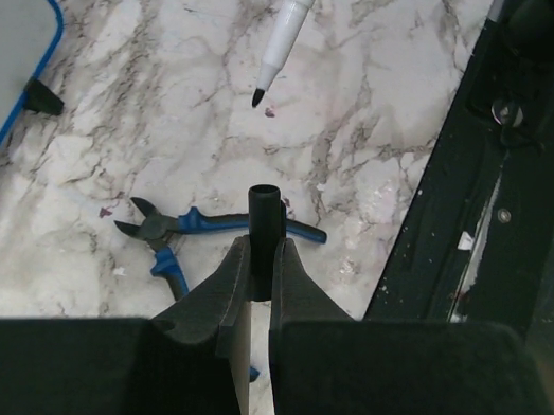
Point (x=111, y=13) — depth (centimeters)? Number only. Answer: 35.5
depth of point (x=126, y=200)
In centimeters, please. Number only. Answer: 31.6
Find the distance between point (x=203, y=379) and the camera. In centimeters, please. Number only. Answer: 5.2
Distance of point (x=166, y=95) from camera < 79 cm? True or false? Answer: True.
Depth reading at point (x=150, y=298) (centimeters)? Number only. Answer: 30.1
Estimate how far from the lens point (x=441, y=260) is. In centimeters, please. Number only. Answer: 33.5
